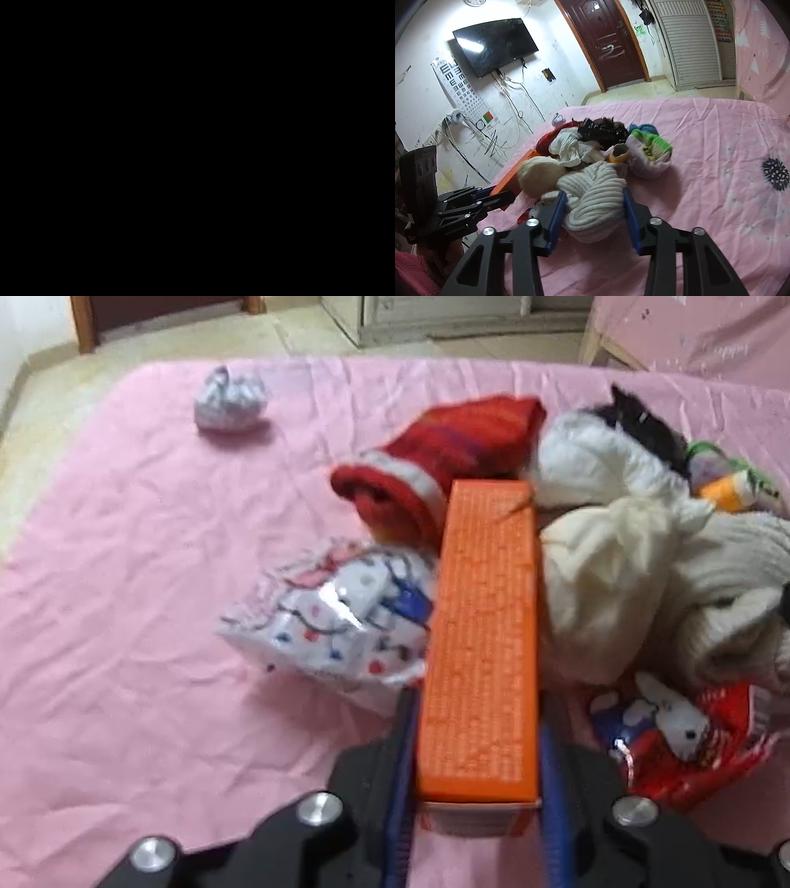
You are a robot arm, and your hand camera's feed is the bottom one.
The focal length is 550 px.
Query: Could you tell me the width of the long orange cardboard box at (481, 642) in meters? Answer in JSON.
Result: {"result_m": 0.024}
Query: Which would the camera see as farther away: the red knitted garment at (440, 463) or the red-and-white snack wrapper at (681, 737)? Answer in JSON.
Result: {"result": "red knitted garment"}
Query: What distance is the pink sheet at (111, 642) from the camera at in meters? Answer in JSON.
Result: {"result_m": 0.165}
